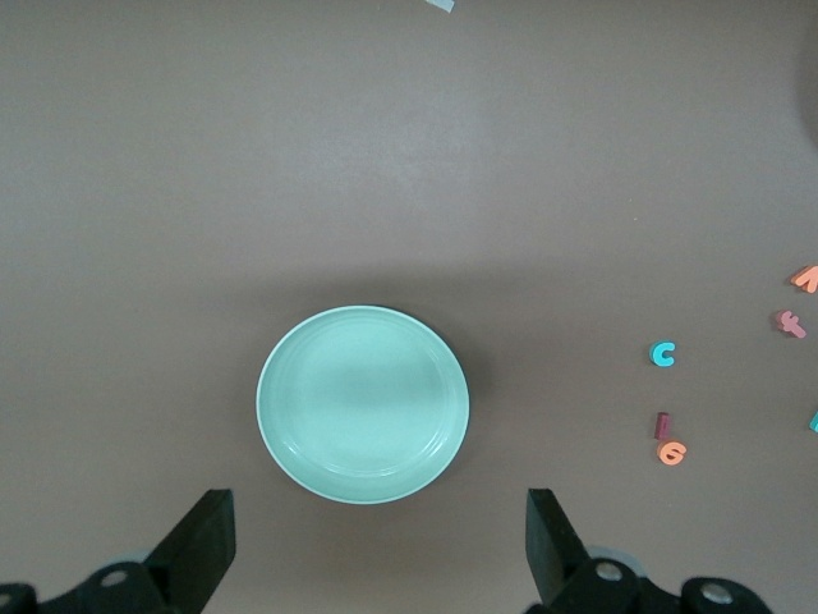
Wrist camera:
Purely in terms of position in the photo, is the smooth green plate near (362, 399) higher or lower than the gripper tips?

higher

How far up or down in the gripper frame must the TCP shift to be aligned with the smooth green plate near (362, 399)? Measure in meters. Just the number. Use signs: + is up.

-0.050

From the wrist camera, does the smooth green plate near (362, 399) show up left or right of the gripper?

left

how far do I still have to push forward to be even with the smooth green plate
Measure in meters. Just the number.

0.312

